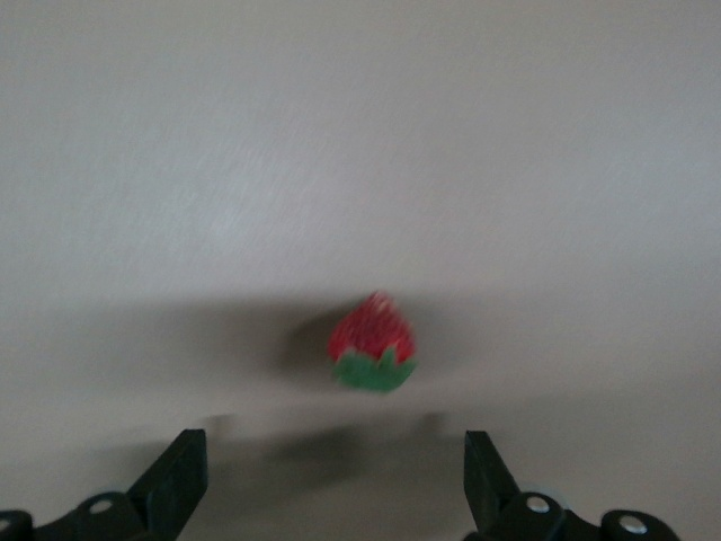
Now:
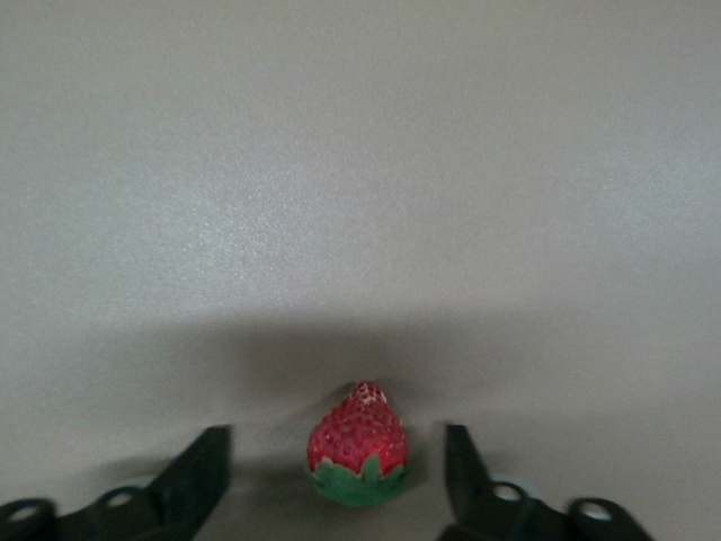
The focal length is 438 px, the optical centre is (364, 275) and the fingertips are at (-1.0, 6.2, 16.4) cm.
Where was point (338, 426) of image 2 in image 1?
[359, 323]
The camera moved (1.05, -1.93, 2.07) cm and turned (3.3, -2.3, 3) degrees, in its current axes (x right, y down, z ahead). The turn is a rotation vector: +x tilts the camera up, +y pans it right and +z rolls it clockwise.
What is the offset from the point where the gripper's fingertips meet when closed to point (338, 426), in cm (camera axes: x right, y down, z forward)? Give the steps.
Same point in image 1: (359, 323)
Lens distortion: small
Corrected for the turn = (359, 323) rotated by (-3.3, 2.3, -3) degrees = (380, 348)
Disparity in y = 348 − 426 = -78 px
Pixels from centre = 348 − 275 = 73 px
Depth = (focal length × move down − pixels from centre × move ahead) ÷ disparity = (438 × (-1.93) − 73 × 2.07) ÷ (-78) = (-845.34 − 151.11) ÷ (-78) = -996.45 ÷ (-78) = 12.8 cm
Right of the camera = (x − centre x) × depth ÷ focal length = (338 − 364) × 12.8 ÷ 438 = -0.8 cm
Down from the camera = (y − centre y) × depth ÷ focal length = (426 − 275) × 12.8 ÷ 438 = 4.4 cm
From the fingertips = (right, down, depth) − fingertips = (-0.8, 4.4, 12.8) − (-1.0, 6.2, 16.4) = (0.2, -1.8, -3.6) cm
Between the fingers? no
